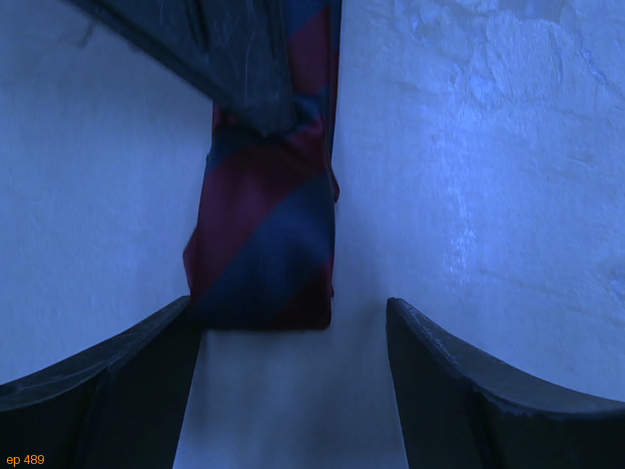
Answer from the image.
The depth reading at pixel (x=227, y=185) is 133 mm.
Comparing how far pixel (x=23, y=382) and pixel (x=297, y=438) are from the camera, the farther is pixel (x=297, y=438).
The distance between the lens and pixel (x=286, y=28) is 158 mm.
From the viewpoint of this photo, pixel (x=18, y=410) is 58 mm away.
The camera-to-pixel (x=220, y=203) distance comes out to 132 mm.
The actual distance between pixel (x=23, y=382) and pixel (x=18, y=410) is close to 25 mm.
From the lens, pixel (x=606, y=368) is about 154 mm away.
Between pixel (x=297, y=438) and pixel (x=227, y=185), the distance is 91 mm.
